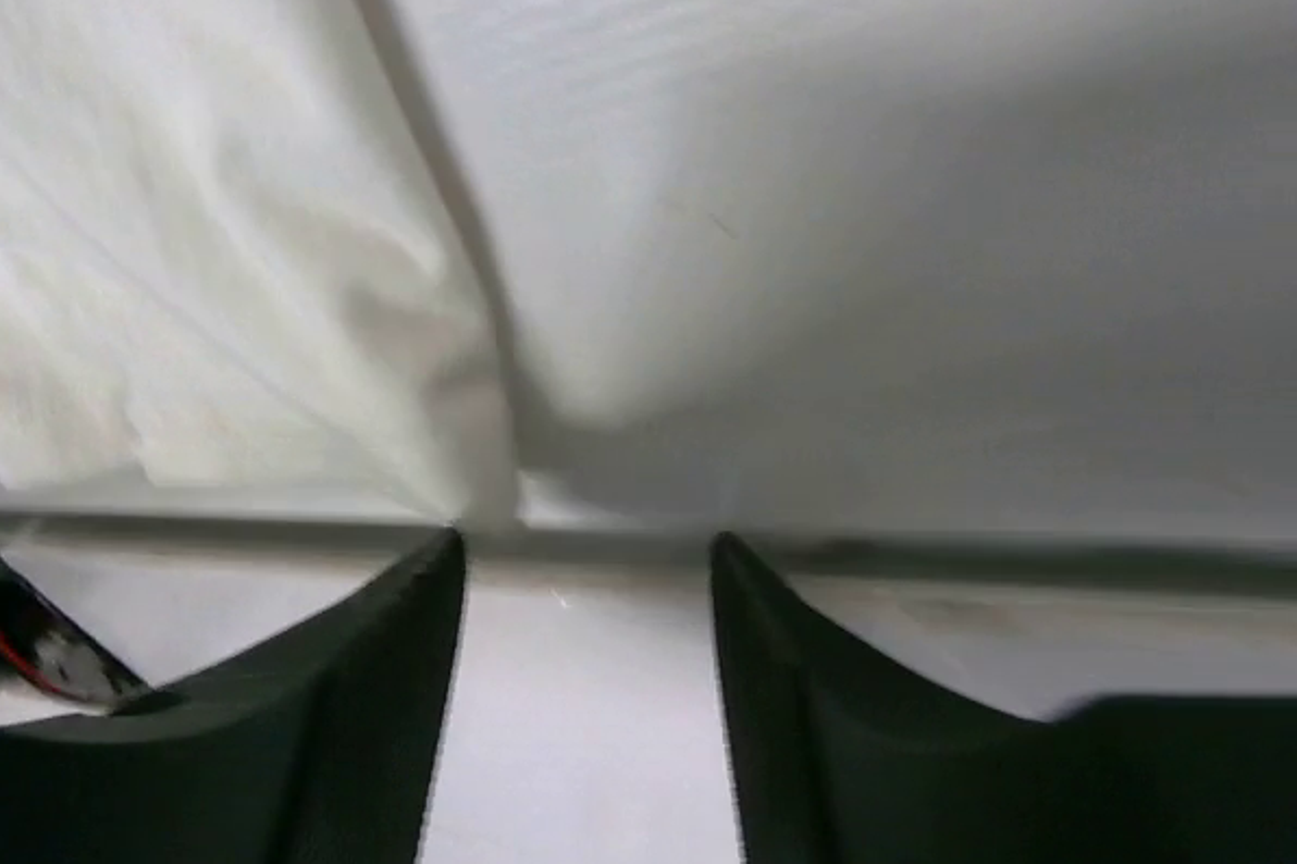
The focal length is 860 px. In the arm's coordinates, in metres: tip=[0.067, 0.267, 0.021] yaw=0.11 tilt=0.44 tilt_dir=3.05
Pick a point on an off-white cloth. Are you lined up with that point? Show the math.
Off-white cloth: at (210, 253)
Spot straight below the gripper: (614, 507)
Gap right in the picture ≈ -0.079 m
Gap up in the picture ≈ 0.035 m
Picture right, in the arm's axes = (cos(yaw), sin(yaw)) = (cos(0.11), sin(0.11)) = (0.994, 0.110)
Picture up, in the arm's axes = (-sin(yaw), cos(yaw)) = (-0.110, 0.994)
Move = gap right × picture right + gap up × picture up = -0.079 × (0.994, 0.110) + 0.035 × (-0.110, 0.994) = (-0.082, 0.026) m
Target = tip + move = (0.067, 0.267) + (-0.082, 0.026) = (-0.015, 0.293) m
Distance to move = √((-0.082)² + 0.026²) = 0.086 m
Lined up (within 0.02 m)? 0.086 ≥ 0.02, so no
